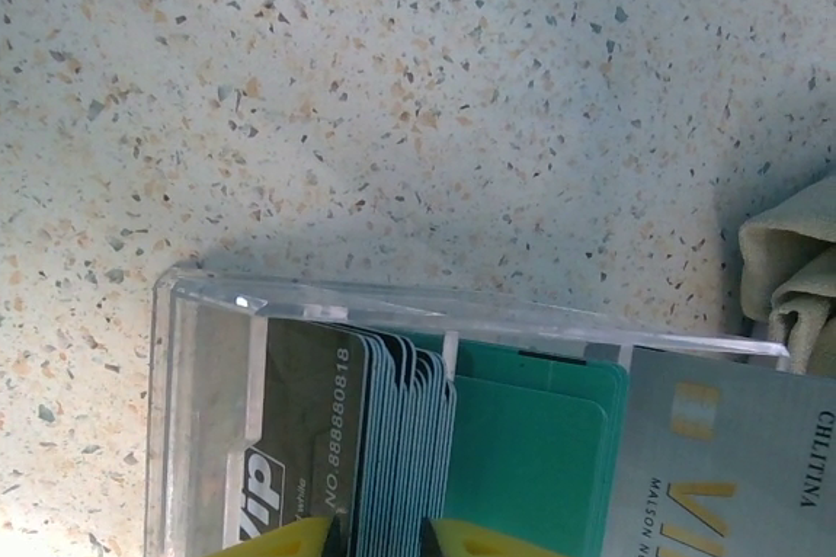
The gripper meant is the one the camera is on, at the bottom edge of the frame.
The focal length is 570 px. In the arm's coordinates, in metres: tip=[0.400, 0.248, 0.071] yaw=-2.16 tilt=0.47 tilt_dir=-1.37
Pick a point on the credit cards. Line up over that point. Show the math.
Credit cards: pixel (393, 461)
Spot straight below the gripper: (381, 546)
Gap right in the picture: about 0.000 m
Gap up in the picture: about 0.017 m
Picture right, in the arm's axes = (cos(yaw), sin(yaw)) = (cos(-2.16), sin(-2.16)) = (-0.556, -0.831)
Picture up, in the arm's axes = (-sin(yaw), cos(yaw)) = (0.831, -0.556)
Move = gap right * picture right + gap up * picture up = 0.000 * (-0.556, -0.831) + 0.017 * (0.831, -0.556) = (0.014, -0.009) m
Target = tip + move = (0.400, 0.248) + (0.014, -0.009) = (0.414, 0.239) m
Length of the move = sqrt(0.014^2 + (-0.009)^2) = 0.017 m
Already lined up (within 0.02 m)? 0.017 < 0.02, so yes
